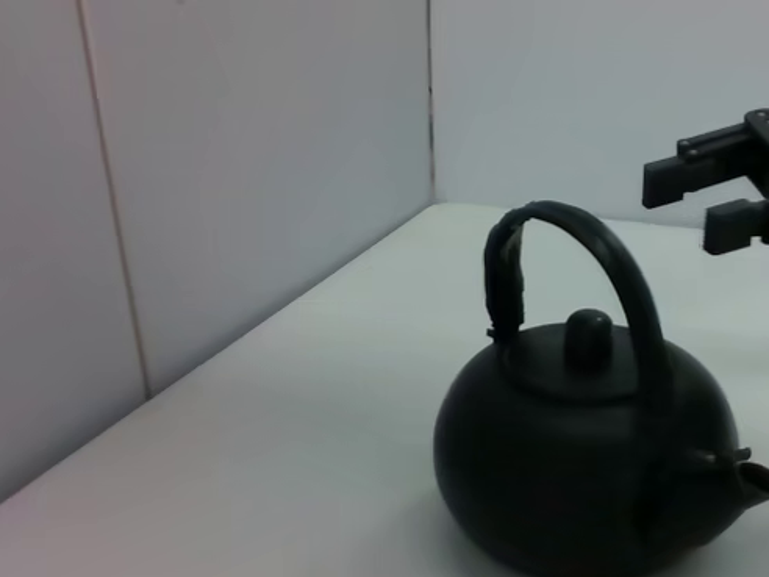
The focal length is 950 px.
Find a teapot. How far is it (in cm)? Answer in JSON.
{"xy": [591, 460], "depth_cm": 35.9}
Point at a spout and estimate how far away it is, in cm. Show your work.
Pixel: (761, 483)
Endpoints: (755, 464), (766, 499)
Size in the image = √((766 - 755)² + (499 - 464)²) = 37 px
Real size ≈ 1.4 cm
Distance = focal length · real size / size in the image = 950 · 1.4 / 37 = 35.9 cm
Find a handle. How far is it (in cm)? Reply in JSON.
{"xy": [505, 280], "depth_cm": 41.2}
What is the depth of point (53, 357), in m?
0.494
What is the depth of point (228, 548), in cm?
43.7
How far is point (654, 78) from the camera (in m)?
0.787
